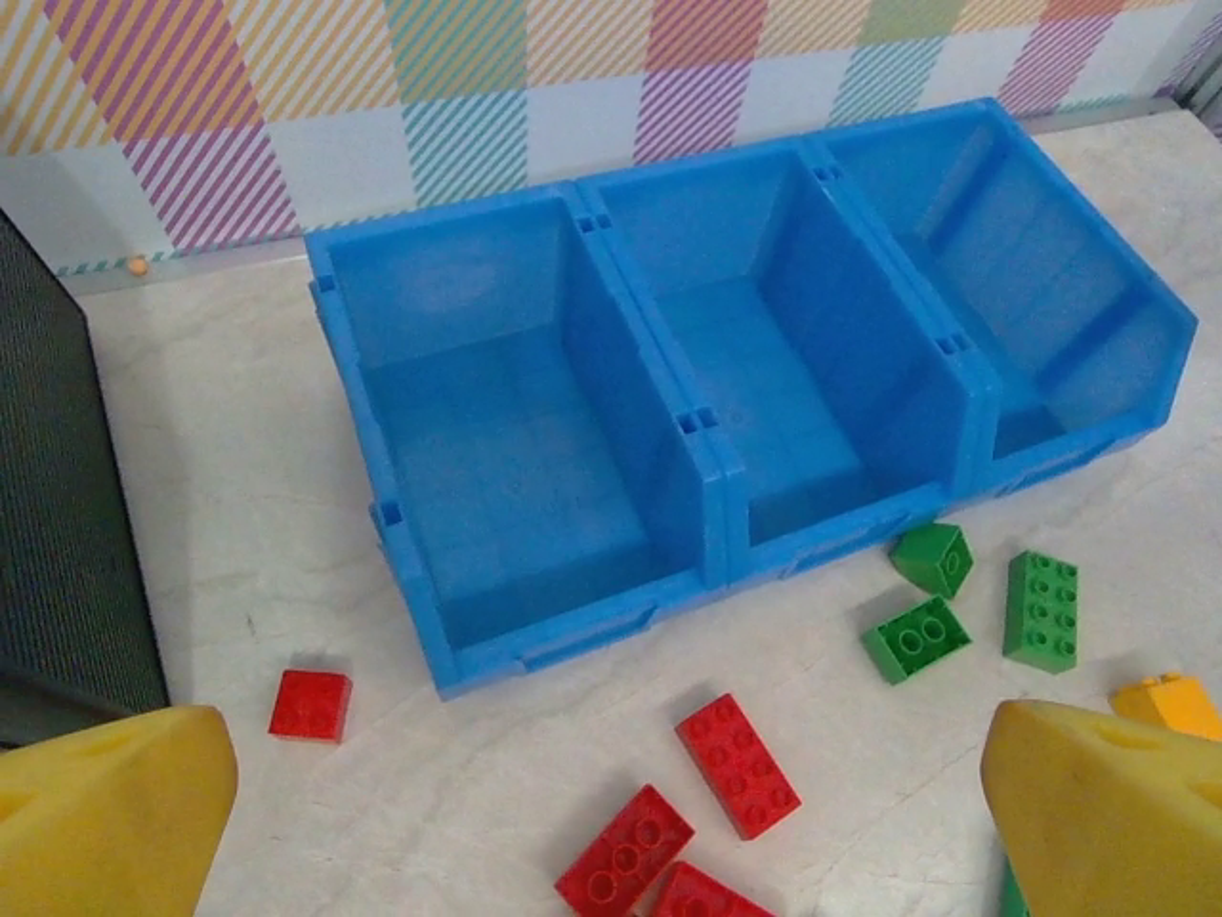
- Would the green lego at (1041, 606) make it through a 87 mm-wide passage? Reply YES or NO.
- YES.
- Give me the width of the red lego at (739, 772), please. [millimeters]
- About 33 mm across.
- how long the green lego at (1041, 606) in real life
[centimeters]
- About 6.7 cm, I think.
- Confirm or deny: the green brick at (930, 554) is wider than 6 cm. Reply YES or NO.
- NO.
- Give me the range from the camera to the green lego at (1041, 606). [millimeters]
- Maybe 427 mm.
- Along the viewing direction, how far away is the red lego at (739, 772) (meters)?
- Somewhere near 0.374 m.
